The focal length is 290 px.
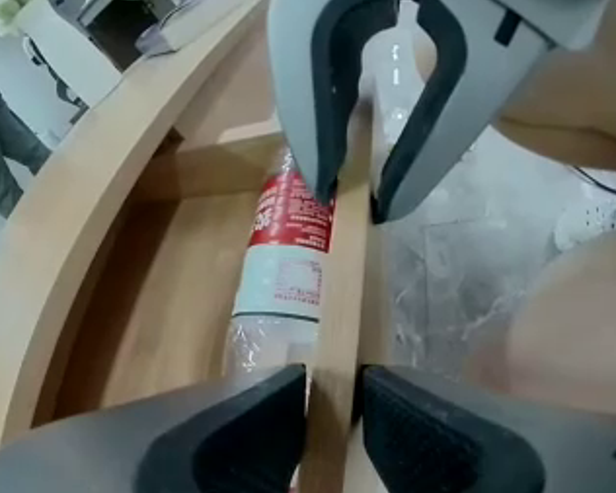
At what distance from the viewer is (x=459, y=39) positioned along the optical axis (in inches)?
3.28

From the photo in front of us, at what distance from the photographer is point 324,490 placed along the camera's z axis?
8.7 centimetres

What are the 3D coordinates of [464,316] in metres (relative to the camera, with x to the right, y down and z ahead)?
(0.262, 0.122, 0.453)

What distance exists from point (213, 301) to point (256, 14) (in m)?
0.355

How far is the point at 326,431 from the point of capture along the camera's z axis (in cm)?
9.9

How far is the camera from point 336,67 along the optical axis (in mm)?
107

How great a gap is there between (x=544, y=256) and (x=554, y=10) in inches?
19.76

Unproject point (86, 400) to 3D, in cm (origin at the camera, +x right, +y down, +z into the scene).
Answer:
(-18.1, 12.8, 19.9)

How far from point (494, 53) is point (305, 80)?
0.071 meters

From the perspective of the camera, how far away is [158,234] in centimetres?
26.3

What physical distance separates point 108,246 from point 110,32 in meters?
1.499

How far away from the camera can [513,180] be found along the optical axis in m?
0.518

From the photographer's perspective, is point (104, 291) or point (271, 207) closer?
point (271, 207)

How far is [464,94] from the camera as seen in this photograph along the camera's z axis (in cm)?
9.0

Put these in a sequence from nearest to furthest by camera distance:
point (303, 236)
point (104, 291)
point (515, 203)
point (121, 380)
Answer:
point (303, 236) → point (121, 380) → point (104, 291) → point (515, 203)

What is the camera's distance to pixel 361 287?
114mm

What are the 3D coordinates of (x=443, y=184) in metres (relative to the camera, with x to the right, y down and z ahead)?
(0.295, -0.135, 0.593)

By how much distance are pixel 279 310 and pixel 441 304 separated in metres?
0.431

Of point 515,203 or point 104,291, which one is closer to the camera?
point 104,291

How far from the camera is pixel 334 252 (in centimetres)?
13.3

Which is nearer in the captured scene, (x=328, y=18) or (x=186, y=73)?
(x=328, y=18)

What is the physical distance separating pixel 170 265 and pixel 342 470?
0.201m

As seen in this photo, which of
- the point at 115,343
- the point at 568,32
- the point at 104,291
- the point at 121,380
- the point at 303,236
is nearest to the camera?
the point at 568,32
